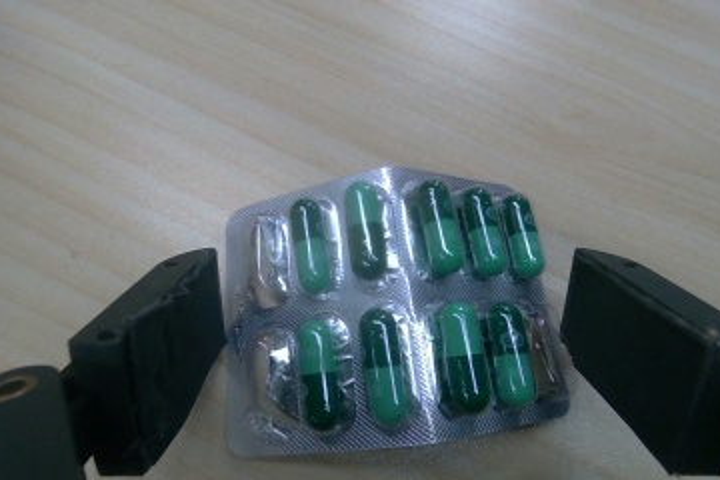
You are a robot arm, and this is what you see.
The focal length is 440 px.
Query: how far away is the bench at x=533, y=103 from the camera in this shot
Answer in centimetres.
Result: Depth: 12.9 centimetres.
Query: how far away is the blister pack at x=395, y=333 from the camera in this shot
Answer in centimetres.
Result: Depth: 8.6 centimetres.
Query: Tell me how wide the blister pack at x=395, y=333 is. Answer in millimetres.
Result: Roughly 70 millimetres.
